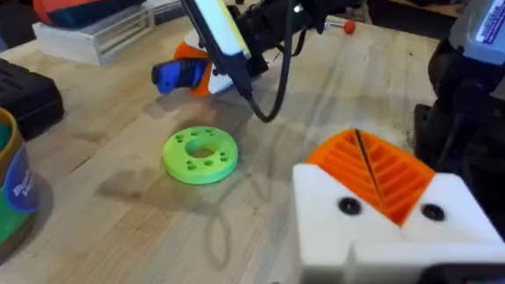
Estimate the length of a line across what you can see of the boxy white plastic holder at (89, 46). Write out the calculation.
Physical size ≈ 7.2 cm
Edges: (93, 23), (100, 64)
Size in the image = sqrt((100 - 93)^2 + (64 - 23)^2) = 42 px
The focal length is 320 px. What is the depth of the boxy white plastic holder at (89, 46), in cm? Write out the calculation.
Depth = focal length * physical size / size in the image = 320 * 7.2 / 42 = 54.9 cm
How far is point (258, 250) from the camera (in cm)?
31.1
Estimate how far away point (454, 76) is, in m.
0.383
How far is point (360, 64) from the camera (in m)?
0.675
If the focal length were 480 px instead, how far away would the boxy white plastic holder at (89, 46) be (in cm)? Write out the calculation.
Depth = focal length * physical size / size in the image = 480 * 7.2 / 42 = 82.3 cm
